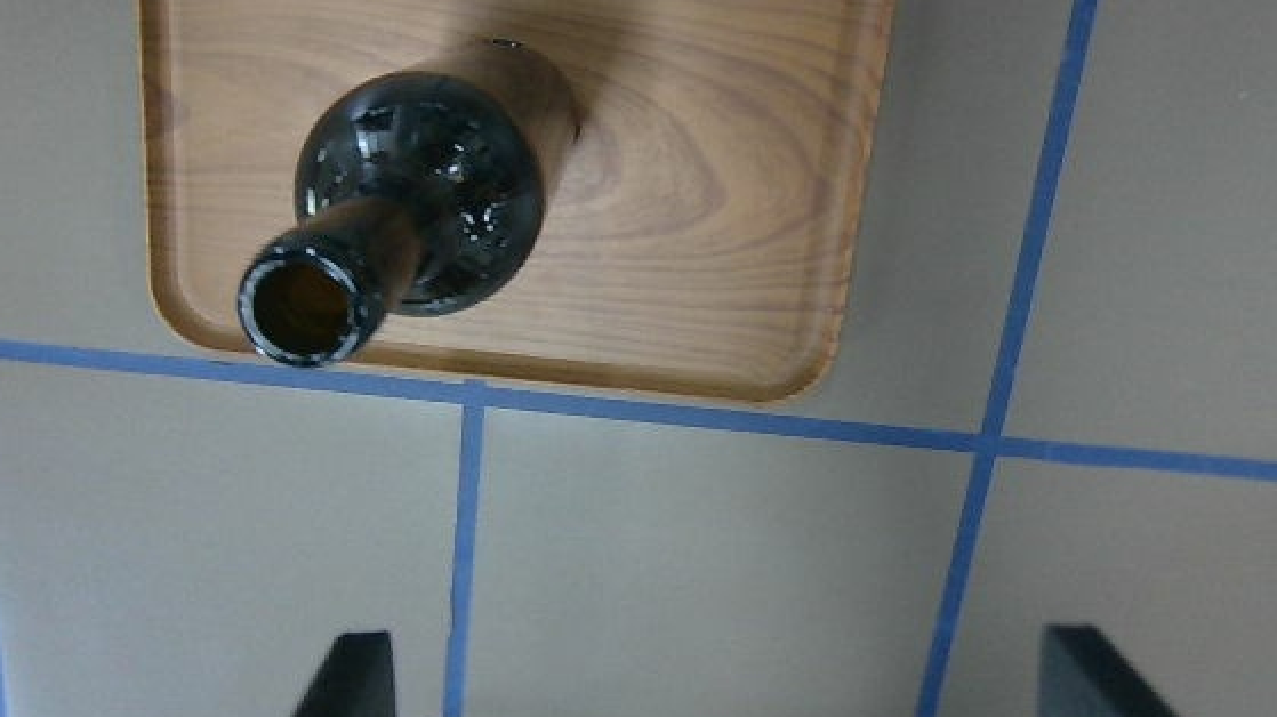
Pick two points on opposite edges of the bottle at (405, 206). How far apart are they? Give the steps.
True span ≈ 6.8 cm
Edges: (356, 89), (450, 312)
Span in pixels = √((450 − 356)² + (312 − 89)²) = 242 px
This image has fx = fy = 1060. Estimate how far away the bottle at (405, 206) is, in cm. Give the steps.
Depth = focal length × true span / span in pixels = 1060 × 6.8 / 242 = 29.8 cm
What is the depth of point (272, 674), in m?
0.548
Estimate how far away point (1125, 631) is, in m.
0.526
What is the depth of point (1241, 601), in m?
0.518
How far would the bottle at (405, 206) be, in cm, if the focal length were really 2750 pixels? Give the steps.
Depth = focal length × true span / span in pixels = 2750 × 6.8 / 242 = 77.3 cm
